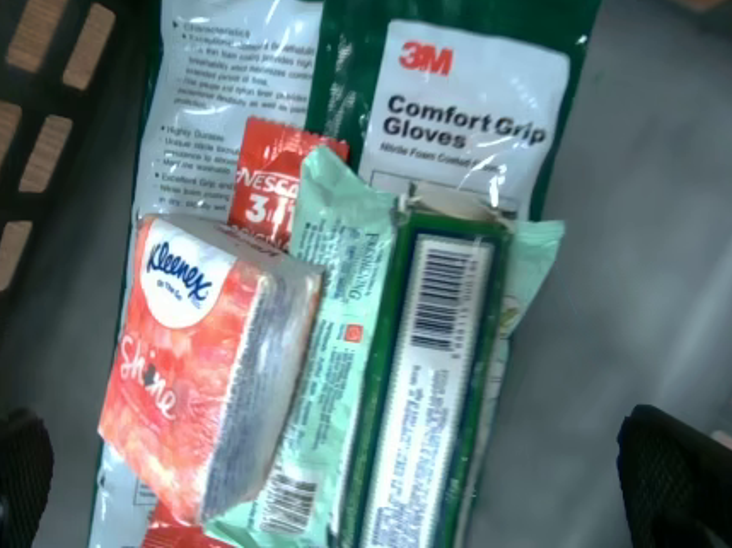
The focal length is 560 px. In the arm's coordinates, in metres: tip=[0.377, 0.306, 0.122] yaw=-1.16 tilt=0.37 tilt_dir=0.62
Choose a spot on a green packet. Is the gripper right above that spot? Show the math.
Green packet: at (425, 384)
Spot straight below the gripper: (351, 338)
Gap right in the picture ≈ 0.020 m
Gap up in the picture ≈ -0.004 m
Picture right, in the arm's axes = (cos(yaw), sin(yaw)) = (cos(-1.16), sin(-1.16)) = (0.399, -0.917)
Picture up, in the arm's axes = (-sin(yaw), cos(yaw)) = (0.917, 0.399)
Move = gap right · picture right + gap up · picture up = 0.020 · (0.399, -0.917) + (-0.004) · (0.917, 0.399) = (0.004, -0.020) m
Target = tip + move = (0.377, 0.306) + (0.004, -0.020) = (0.381, 0.286) m
Distance to move = √(0.004² + (-0.020)²) = 0.02040 m
Lined up (within 0.02 m)? 0.02040 ≥ 0.02, so no
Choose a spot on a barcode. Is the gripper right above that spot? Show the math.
Barcode: at (289, 504)
Spot straight below the gripper: (351, 338)
Gap right in the picture ≈ -0.019 m
Gap up in the picture ≈ -0.053 m
Picture right, in the arm's axes = (cos(yaw), sin(yaw)) = (cos(-1.16), sin(-1.16)) = (0.399, -0.917)
Picture up, in the arm's axes = (-sin(yaw), cos(yaw)) = (0.917, 0.399)
Move = gap right · picture right + gap up · picture up = -0.019 · (0.399, -0.917) + (-0.053) · (0.917, 0.399) = (-0.056, -0.004) m
Target = tip + move = (0.377, 0.306) + (-0.056, -0.004) = (0.321, 0.302) m
Distance to move = √((-0.056)² + (-0.004)²) = 0.056 m
Lined up (within 0.02 m)? 0.056 ≥ 0.02, so no
